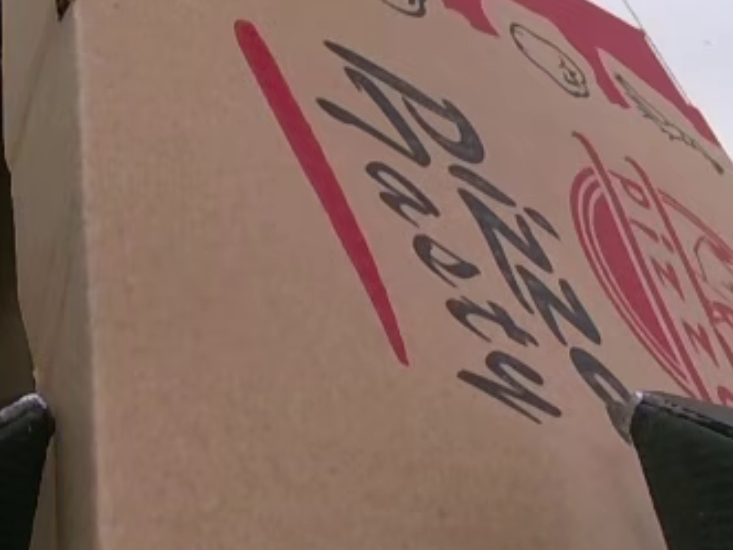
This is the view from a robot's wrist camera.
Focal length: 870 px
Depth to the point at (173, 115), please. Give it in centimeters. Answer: Close to 11.1 centimeters.
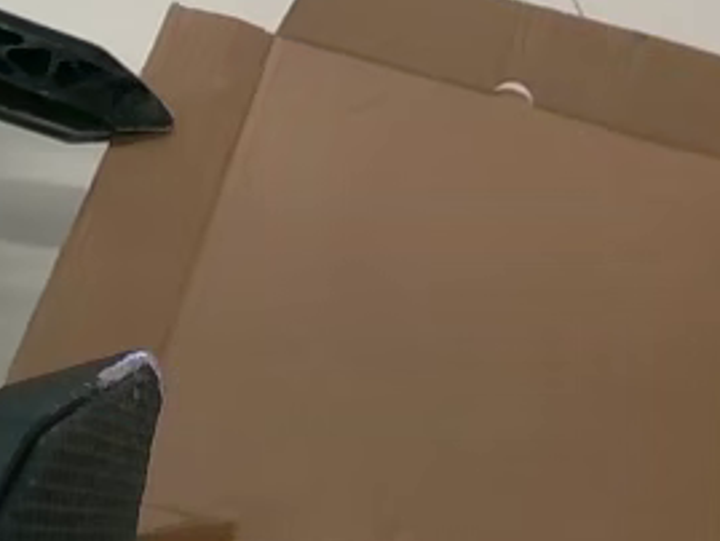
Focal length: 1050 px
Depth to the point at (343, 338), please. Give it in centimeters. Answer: Close to 32.6 centimeters.
